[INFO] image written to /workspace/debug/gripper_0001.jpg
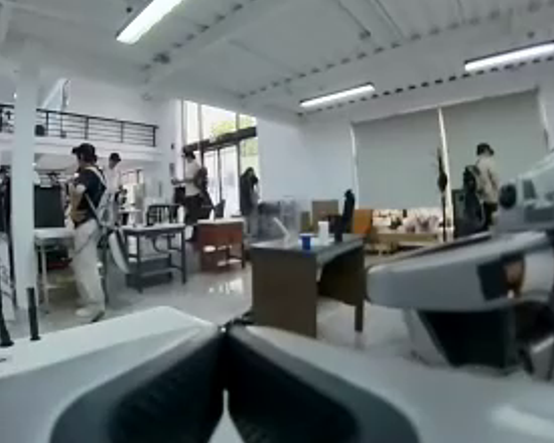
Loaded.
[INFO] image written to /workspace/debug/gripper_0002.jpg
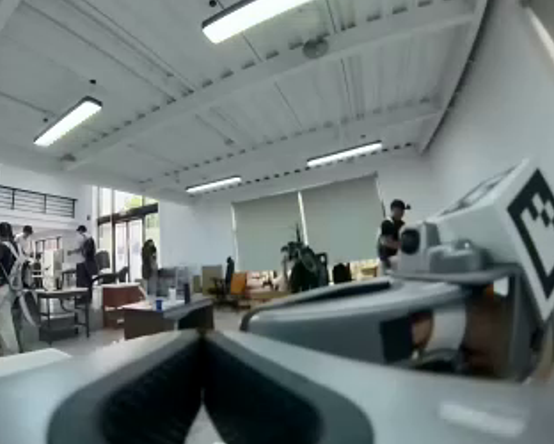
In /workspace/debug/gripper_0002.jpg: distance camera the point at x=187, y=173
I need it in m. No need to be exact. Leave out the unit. 4.5
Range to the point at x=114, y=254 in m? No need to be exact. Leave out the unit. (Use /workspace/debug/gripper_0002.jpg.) 4.6
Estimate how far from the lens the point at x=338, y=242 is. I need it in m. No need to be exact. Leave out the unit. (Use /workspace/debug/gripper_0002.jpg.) 5.1
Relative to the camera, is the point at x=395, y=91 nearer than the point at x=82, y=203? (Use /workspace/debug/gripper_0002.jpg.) yep
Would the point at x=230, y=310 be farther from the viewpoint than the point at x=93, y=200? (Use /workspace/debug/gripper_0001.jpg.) yep
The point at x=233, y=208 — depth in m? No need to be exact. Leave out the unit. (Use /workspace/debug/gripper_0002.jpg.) 5.1
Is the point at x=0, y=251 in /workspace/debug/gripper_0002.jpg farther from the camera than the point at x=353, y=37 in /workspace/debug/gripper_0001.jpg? nope
